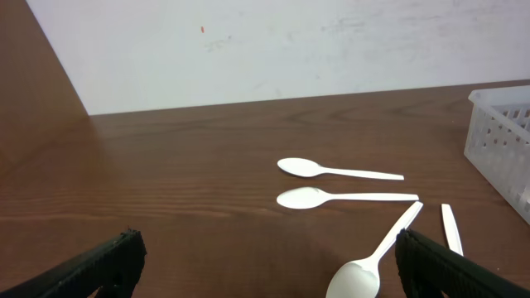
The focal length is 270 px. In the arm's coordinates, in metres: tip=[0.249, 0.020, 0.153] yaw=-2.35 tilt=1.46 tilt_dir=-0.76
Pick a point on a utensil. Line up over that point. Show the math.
Utensil: pixel (356, 282)
Going straight down, the gripper lands: below the image
Error right in the image: about 0.063 m
Error up in the image: about 0.077 m
Image right, in the arm's axes = (cos(yaw), sin(yaw)) = (cos(-2.35), sin(-2.35)) = (-0.703, -0.711)
Image up, in the arm's axes = (-sin(yaw), cos(yaw)) = (0.711, -0.703)
Move = error right * image right + error up * image up = 0.063 * (-0.703, -0.711) + 0.077 * (0.711, -0.703) = (0.010, -0.099) m
New position = tip + move = (0.249, 0.020) + (0.010, -0.099) = (0.259, -0.079) m
Length of the move = sqrt(0.010^2 + (-0.099)^2) = 0.100 m
Lined up to begin with (within 0.02 m)? 0.100 >= 0.02, so no
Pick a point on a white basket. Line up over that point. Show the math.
White basket: pixel (498, 144)
Going straight down, the gripper lands: below the image
Error right in the image: about 0.247 m
Error up in the image: about 0.193 m
Image right, in the arm's axes = (cos(yaw), sin(yaw)) = (cos(-2.35), sin(-2.35)) = (-0.703, -0.711)
Image up, in the arm's axes = (-sin(yaw), cos(yaw)) = (0.711, -0.703)
Move = error right * image right + error up * image up = 0.247 * (-0.703, -0.711) + 0.193 * (0.711, -0.703) = (-0.036, -0.311) m
New position = tip + move = (0.249, 0.020) + (-0.036, -0.311) = (0.213, -0.291) m
Length of the move = sqrt((-0.036)^2 + (-0.311)^2) = 0.313 m
Lined up to begin with (within 0.02 m)? 0.313 >= 0.02, so no
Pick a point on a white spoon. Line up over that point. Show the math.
White spoon: pixel (299, 166)
Going straight down, the gripper lands: below the image
Error right in the image: about 0.028 m
Error up in the image: about 0.249 m
Image right, in the arm's axes = (cos(yaw), sin(yaw)) = (cos(-2.35), sin(-2.35)) = (-0.703, -0.711)
Image up, in the arm's axes = (-sin(yaw), cos(yaw)) = (0.711, -0.703)
Move = error right * image right + error up * image up = 0.028 * (-0.703, -0.711) + 0.249 * (0.711, -0.703) = (0.157, -0.195) m
New position = tip + move = (0.249, 0.020) + (0.157, -0.195) = (0.406, -0.175) m
Length of the move = sqrt(0.157^2 + (-0.195)^2) = 0.250 m
Lined up to begin with (within 0.02 m)? 0.250 >= 0.02, so no
